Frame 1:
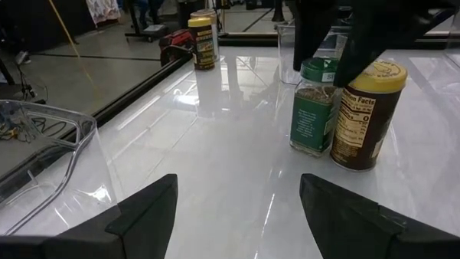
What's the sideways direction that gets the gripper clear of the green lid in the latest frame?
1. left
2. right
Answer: 1
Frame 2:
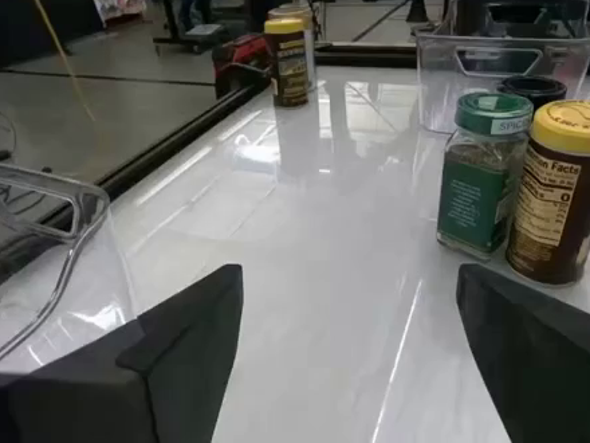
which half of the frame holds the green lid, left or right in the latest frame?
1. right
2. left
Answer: 1
